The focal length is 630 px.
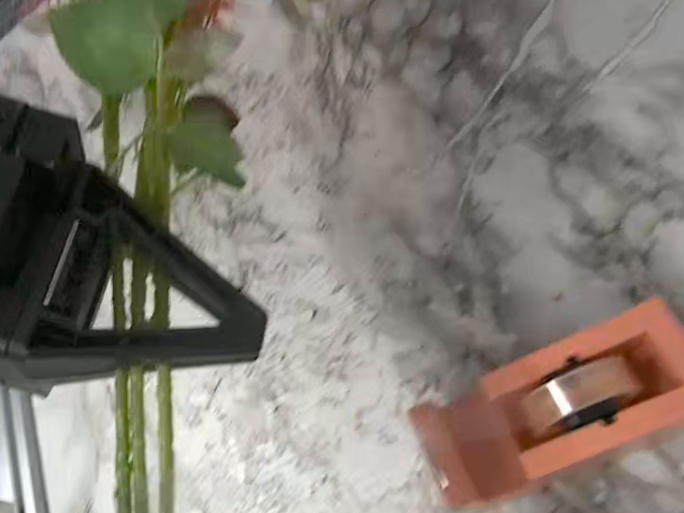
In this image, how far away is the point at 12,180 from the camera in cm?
16.6

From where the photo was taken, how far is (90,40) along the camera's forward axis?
19.7cm

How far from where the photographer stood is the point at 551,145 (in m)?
0.39

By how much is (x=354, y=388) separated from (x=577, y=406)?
0.427ft

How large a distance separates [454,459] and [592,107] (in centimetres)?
20.7

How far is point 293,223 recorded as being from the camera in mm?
431

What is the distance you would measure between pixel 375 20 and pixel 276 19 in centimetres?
8.3

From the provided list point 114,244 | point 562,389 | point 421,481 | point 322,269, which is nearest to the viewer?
point 114,244

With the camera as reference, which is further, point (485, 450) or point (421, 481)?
point (421, 481)

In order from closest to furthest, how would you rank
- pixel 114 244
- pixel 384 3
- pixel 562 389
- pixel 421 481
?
pixel 114 244, pixel 562 389, pixel 421 481, pixel 384 3

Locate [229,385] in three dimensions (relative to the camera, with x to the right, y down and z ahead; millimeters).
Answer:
(-76, 78, 406)

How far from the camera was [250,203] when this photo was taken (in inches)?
17.59

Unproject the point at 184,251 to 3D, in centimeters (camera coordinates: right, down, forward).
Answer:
(-5.5, -0.2, 20.8)

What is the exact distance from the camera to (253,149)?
46.0 centimetres

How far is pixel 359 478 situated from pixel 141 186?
0.22 meters

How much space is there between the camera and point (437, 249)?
39.4cm

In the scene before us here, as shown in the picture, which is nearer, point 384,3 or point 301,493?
point 301,493

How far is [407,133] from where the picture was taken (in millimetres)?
425

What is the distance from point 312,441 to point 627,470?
0.15 meters

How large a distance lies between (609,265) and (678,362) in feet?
0.28

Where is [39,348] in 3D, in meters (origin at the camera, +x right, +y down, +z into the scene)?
(-0.093, 0.026, 0.178)

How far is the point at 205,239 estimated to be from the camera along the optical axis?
449mm

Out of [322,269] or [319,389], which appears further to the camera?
[322,269]
